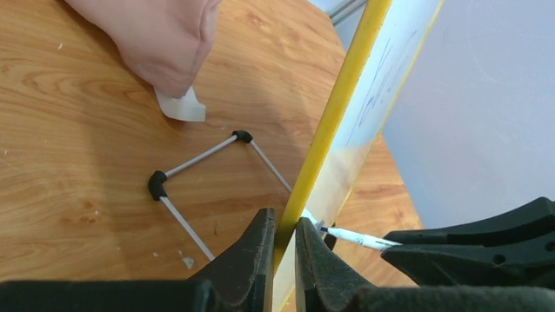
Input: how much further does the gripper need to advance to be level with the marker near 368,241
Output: Around 6.9 centimeters.
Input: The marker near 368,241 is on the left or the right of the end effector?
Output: Right.
